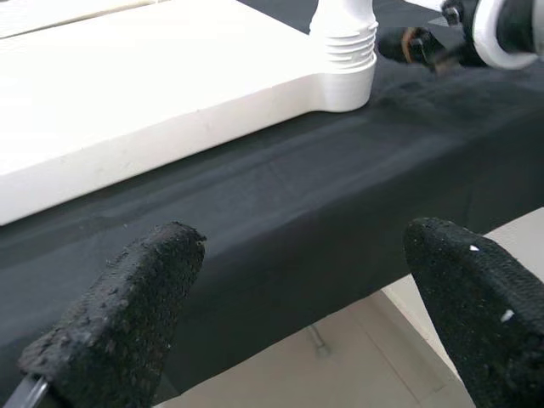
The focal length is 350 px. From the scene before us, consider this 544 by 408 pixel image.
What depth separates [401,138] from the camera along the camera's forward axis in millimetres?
249

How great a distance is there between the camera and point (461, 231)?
0.08 m

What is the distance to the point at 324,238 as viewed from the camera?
8.42 inches

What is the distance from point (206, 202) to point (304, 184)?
2.52 inches

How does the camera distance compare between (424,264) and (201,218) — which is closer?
(424,264)

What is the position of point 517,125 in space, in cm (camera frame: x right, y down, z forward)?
(17.1, -5.6, 24.5)

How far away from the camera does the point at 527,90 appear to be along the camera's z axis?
0.921 feet

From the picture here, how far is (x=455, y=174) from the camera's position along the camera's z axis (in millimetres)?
240

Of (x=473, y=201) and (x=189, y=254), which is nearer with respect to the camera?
(x=189, y=254)

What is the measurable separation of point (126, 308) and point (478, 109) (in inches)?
11.41

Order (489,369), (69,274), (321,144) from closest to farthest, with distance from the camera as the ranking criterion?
(489,369), (69,274), (321,144)

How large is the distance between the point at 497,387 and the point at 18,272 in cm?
23.5

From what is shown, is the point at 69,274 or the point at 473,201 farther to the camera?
the point at 473,201

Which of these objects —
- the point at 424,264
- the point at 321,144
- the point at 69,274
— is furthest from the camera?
the point at 321,144

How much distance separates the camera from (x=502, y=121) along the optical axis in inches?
10.10

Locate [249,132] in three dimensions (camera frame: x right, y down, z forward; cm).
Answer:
(-2.0, -5.5, 26.6)

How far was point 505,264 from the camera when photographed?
65 millimetres

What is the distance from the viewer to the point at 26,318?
18.2 centimetres

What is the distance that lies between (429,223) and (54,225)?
0.731ft

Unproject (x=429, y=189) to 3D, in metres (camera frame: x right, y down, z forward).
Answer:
(0.104, -0.010, 0.235)

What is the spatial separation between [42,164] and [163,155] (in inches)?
2.98

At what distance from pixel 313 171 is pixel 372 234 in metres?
0.06

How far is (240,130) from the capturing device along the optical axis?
262mm
